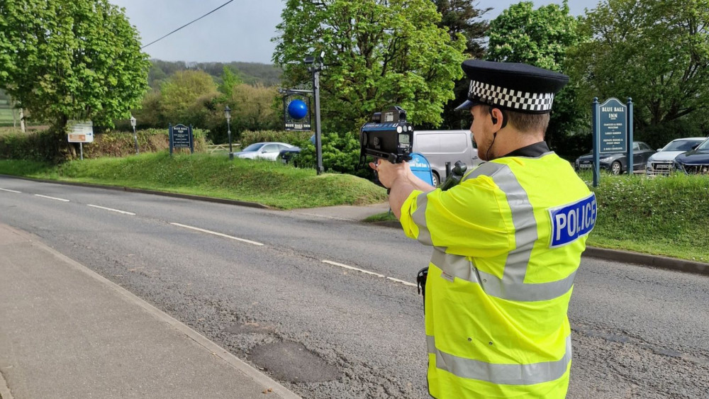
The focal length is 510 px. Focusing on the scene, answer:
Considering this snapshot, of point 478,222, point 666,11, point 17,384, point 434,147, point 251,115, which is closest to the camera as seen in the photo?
point 478,222

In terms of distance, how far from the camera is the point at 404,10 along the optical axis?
2019 centimetres

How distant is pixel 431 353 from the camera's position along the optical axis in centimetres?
181

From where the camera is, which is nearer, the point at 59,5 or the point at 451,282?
the point at 451,282

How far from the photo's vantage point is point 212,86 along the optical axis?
73.8 meters

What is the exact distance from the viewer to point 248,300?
19.8 ft

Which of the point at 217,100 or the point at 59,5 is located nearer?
the point at 59,5

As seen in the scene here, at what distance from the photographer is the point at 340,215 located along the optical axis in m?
13.5

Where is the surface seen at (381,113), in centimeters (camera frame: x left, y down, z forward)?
(-12, -38, 222)

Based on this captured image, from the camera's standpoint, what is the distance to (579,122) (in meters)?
32.2

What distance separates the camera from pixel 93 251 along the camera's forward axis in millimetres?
8914

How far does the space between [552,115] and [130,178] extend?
25590mm

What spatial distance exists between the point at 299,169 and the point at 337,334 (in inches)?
565

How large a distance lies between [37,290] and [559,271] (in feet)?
20.3

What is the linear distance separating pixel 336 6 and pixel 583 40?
18263mm

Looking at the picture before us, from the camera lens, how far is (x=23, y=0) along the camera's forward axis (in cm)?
2675

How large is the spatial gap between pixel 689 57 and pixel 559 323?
2706 centimetres

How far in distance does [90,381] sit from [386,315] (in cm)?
289

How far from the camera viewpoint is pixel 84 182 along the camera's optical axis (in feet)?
83.4

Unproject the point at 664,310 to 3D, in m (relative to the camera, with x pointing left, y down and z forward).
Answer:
(-3.43, 1.22, 5.61)

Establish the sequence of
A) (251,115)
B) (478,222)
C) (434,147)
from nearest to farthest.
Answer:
(478,222), (434,147), (251,115)

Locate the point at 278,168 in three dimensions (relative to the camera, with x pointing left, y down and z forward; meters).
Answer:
(2.88, -1.18, 19.17)

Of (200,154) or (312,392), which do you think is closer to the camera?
(312,392)
